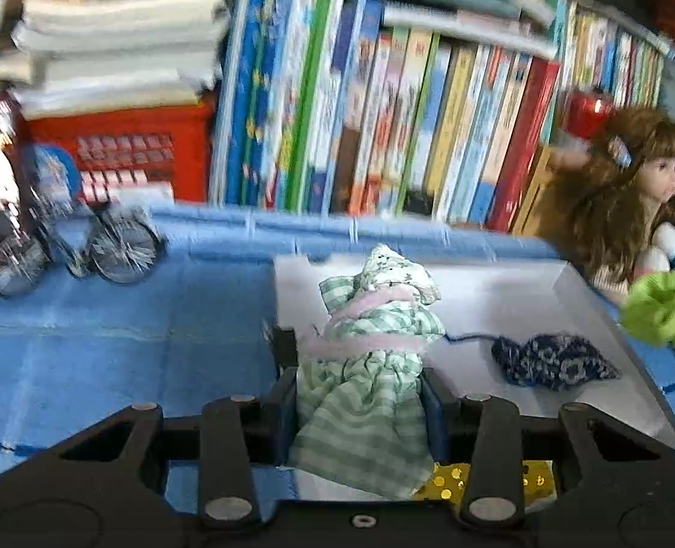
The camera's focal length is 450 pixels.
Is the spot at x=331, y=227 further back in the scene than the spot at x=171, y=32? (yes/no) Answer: yes
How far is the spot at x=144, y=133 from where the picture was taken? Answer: Roughly 0.38m.
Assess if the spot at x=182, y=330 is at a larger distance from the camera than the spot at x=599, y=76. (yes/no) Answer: no
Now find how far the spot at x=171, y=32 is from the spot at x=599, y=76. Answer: roughly 0.51m
